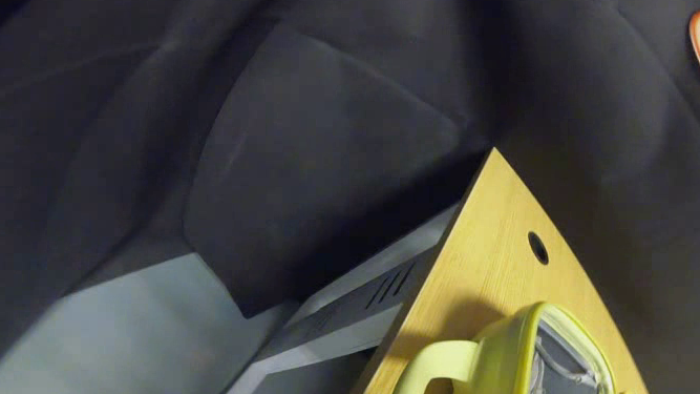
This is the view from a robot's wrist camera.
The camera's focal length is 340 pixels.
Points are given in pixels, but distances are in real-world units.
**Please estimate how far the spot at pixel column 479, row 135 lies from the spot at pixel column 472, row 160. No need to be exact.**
It comes to 6 centimetres.

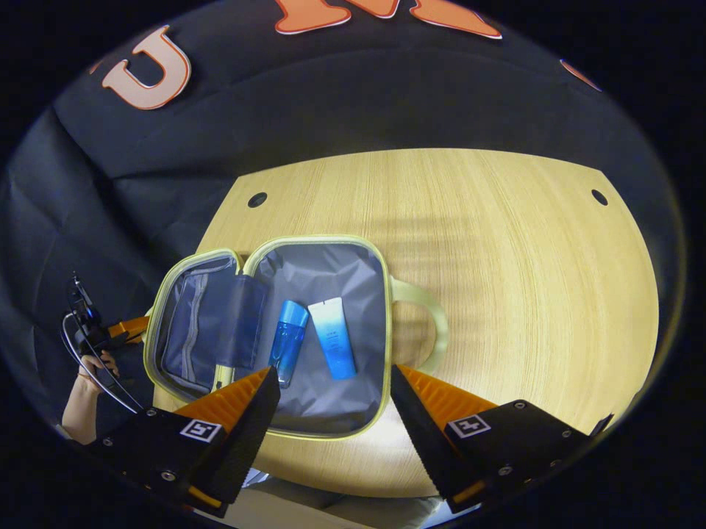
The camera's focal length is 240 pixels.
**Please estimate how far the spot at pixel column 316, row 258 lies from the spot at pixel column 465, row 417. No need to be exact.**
It comes to 32 centimetres.

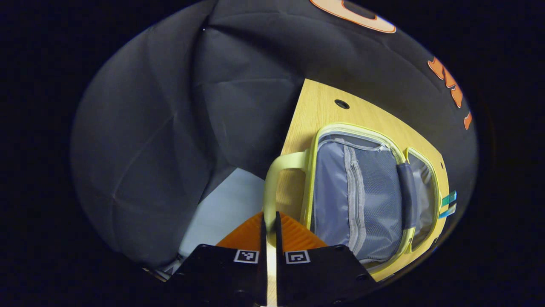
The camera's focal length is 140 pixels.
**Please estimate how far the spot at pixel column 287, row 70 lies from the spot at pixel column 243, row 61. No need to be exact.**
It comes to 16 centimetres.

